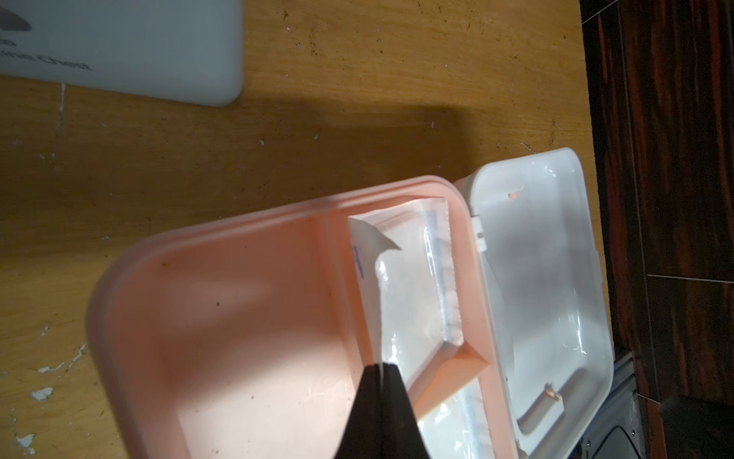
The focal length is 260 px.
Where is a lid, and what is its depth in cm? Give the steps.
Location: (523, 195)
Edges: (515, 158), (580, 436)
Apparent span = √((580 − 515)² + (436 − 158)²) = 285 px
Physical span ≈ 21.8 cm
Distance from the camera = focal length × physical span ÷ apparent span = 260 × 21.8 ÷ 285 = 19.9 cm
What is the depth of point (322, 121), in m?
0.239
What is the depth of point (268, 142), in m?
0.217
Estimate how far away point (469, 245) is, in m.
0.146
